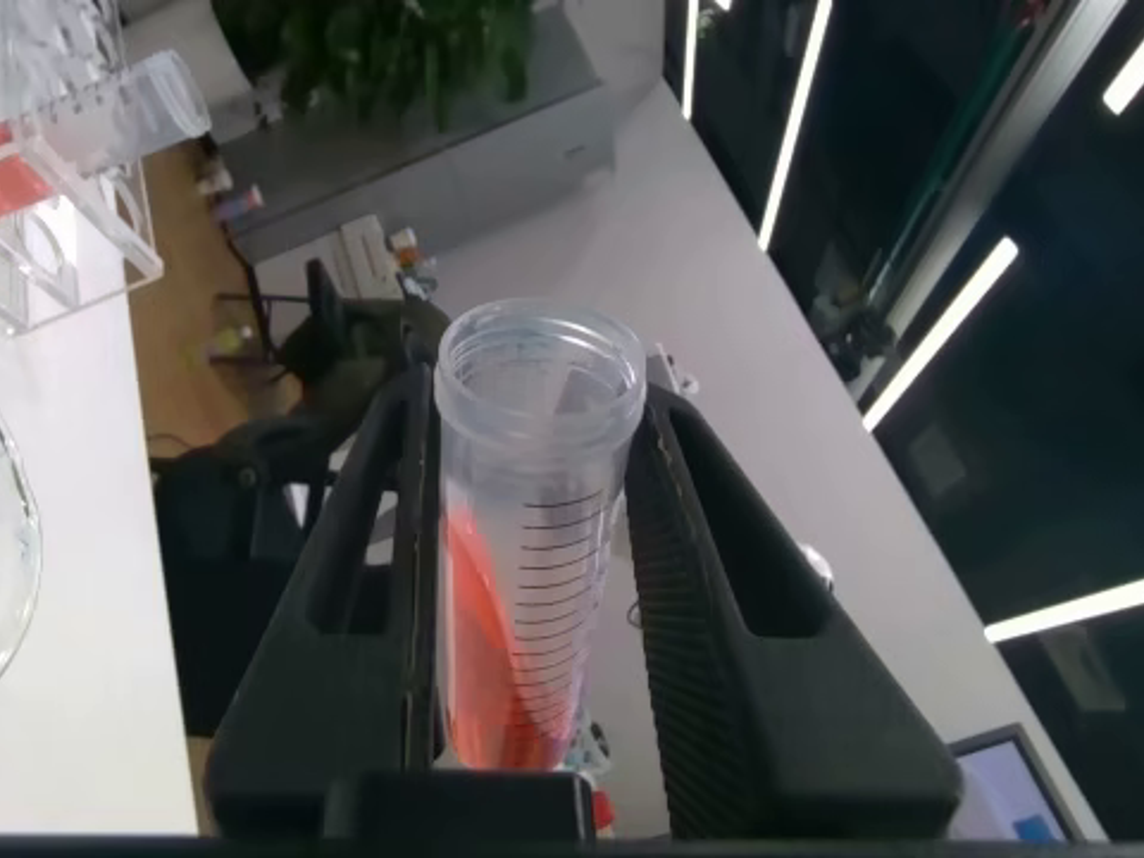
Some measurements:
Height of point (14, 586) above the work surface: 0.0 inches
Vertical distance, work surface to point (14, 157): 2.2 inches
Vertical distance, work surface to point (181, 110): 4.6 inches
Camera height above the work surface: 8.0 inches
